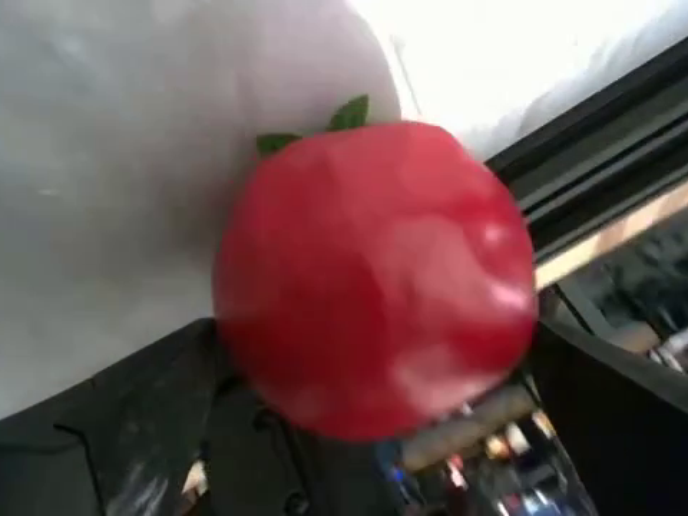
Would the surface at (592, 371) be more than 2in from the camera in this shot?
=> yes
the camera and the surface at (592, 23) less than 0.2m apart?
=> yes
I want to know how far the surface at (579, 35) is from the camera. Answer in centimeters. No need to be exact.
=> 12
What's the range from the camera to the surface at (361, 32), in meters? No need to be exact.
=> 0.09
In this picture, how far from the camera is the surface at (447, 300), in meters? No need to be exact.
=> 0.08
